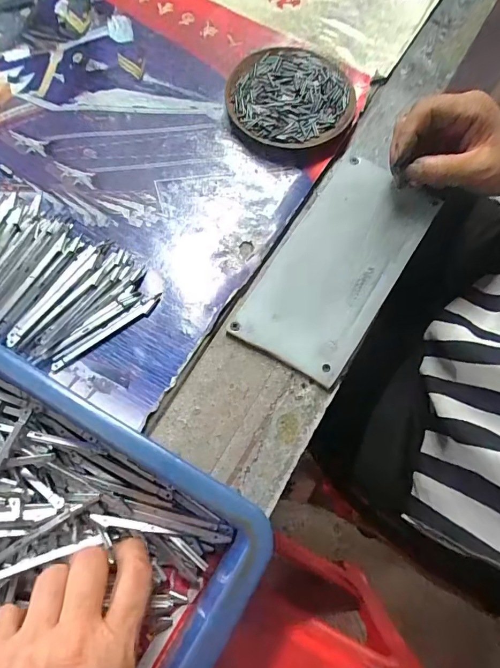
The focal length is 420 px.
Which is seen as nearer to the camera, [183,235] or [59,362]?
[59,362]

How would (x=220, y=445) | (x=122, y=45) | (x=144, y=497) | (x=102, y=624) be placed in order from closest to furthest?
(x=102, y=624), (x=144, y=497), (x=220, y=445), (x=122, y=45)

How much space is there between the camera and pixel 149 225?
35.7cm

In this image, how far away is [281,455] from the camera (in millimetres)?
305

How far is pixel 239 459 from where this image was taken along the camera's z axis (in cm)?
30.5

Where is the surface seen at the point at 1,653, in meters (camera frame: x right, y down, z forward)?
(-0.117, 0.150, 0.197)

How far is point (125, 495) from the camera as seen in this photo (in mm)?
267

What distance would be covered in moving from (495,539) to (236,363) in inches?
7.84

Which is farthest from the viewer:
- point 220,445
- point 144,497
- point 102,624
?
point 220,445

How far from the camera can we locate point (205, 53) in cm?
43.9

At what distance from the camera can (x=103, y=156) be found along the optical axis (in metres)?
0.37

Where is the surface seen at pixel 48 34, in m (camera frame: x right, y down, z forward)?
(-0.198, -0.295, 0.410)

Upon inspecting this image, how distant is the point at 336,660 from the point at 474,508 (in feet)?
0.89

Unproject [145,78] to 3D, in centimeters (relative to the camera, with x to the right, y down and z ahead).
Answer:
(-9.9, -24.3, 39.7)

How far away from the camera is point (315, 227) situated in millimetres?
357

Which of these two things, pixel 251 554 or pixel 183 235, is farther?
pixel 183 235

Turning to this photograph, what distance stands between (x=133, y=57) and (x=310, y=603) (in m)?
0.94

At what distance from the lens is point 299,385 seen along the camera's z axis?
0.32 meters

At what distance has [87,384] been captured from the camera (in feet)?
1.04

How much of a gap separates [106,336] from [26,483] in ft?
0.38

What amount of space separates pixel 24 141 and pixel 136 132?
3.92 inches

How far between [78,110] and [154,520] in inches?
14.11

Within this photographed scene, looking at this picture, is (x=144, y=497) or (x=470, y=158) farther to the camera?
(x=470, y=158)
